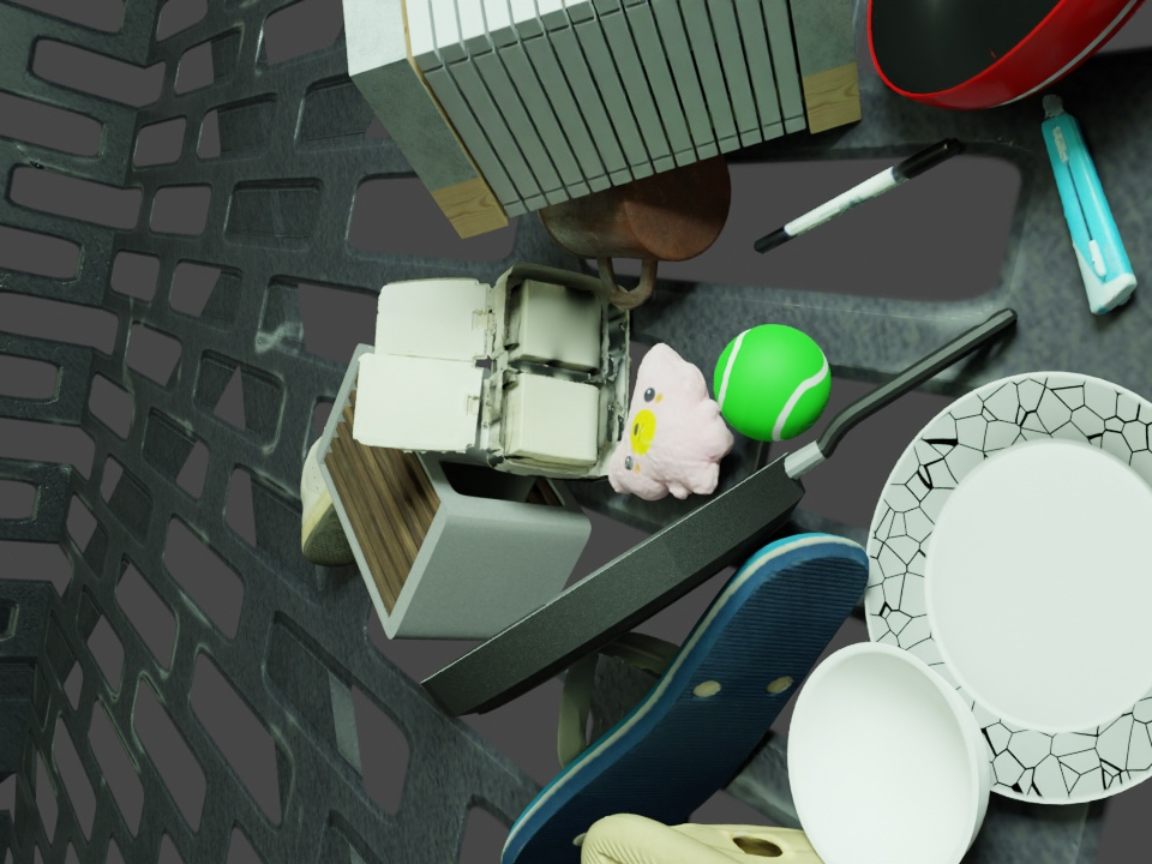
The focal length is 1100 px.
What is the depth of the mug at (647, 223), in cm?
73.0
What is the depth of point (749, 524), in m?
0.553
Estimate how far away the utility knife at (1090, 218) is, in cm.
50.7
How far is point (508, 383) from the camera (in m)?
0.719
